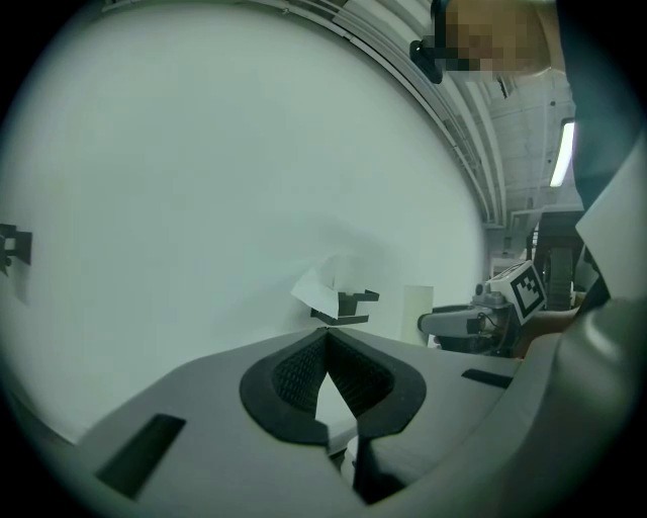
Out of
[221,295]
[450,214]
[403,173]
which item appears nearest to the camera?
[221,295]

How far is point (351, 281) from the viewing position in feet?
1.558

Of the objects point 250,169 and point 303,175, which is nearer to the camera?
point 250,169

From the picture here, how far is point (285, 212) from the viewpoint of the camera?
1.214ft

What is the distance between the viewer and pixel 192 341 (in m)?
0.250

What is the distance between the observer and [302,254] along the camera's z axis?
0.394 m

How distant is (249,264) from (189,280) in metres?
0.137

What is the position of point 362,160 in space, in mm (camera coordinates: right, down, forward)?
(143, -368, 509)

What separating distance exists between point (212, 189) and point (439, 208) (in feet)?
3.883

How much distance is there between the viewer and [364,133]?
0.525 meters

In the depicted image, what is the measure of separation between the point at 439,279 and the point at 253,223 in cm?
107.4

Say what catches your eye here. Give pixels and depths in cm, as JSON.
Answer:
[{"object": "holder", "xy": [344, 309], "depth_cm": 45.9}]

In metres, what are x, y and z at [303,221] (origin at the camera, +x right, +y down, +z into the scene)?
(-0.055, -0.098, 0.395)

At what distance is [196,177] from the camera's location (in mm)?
260

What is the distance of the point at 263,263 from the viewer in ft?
1.128

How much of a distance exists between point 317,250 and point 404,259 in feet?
1.417

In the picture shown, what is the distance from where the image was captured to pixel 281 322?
365 millimetres
